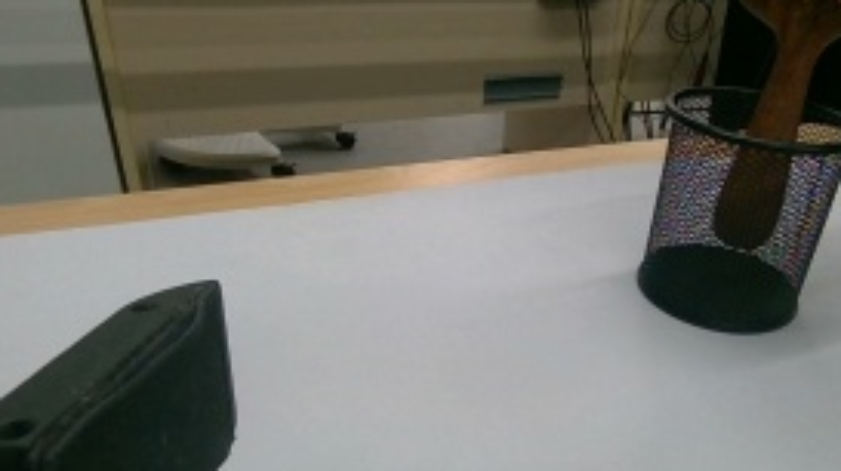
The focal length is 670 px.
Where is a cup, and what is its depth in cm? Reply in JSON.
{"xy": [728, 287], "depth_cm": 31.3}
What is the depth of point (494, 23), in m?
1.494
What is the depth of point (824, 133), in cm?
31.7
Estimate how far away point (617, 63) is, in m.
1.635
